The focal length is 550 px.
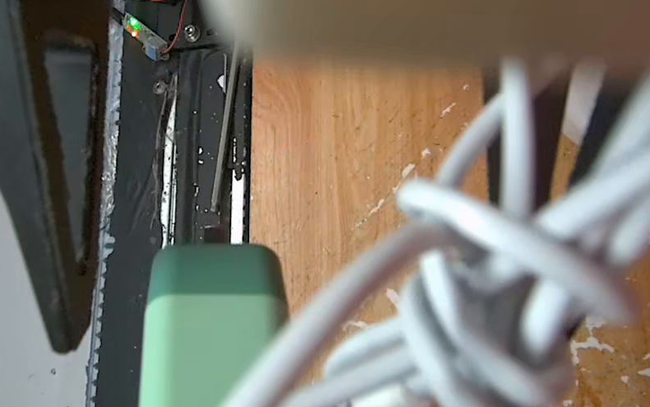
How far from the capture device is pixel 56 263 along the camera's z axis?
0.097 m

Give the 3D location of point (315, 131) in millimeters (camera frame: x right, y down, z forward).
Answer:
(-10, -52, 411)

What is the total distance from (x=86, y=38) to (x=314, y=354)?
0.087 m

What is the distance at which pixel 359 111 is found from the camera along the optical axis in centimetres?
40.7

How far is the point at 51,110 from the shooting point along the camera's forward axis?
0.293 feet

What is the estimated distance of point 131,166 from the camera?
434 mm

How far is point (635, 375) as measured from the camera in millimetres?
359

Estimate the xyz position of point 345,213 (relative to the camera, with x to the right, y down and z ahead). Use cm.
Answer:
(1.1, 0.5, 39.9)

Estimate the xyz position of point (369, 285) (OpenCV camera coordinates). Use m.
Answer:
(0.004, 0.008, 0.066)

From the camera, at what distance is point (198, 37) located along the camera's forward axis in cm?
43.5

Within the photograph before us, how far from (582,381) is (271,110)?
248 mm

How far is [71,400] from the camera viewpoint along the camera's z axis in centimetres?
41.8

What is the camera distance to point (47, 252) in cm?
9.5

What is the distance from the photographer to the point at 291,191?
0.408 m
